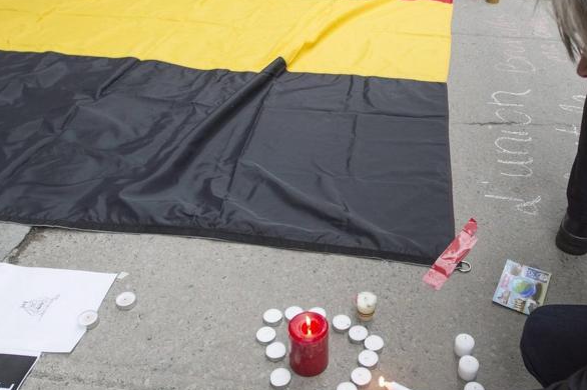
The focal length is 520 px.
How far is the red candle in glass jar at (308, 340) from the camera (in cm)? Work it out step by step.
Edge pixels: (308, 310), (308, 377)
True size ~ 15.6 cm
Size in pixels = 377 - 310 = 67 px
Depth = focal length * true size / size in pixels = 520 * 15.6 / 67 = 121.1 cm
